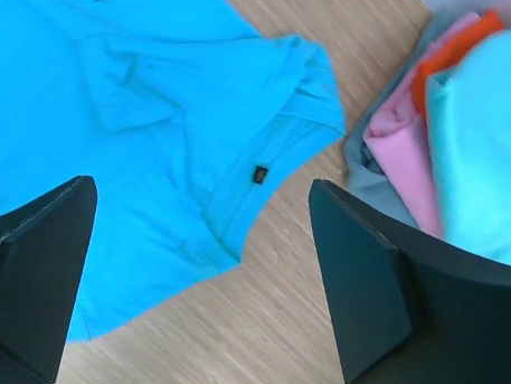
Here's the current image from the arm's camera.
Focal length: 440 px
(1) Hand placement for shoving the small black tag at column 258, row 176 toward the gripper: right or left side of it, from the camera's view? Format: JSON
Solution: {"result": "right"}
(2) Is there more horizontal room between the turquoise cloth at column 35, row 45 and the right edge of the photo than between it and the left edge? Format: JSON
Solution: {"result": "yes"}
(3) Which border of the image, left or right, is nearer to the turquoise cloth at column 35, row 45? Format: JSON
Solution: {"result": "left"}
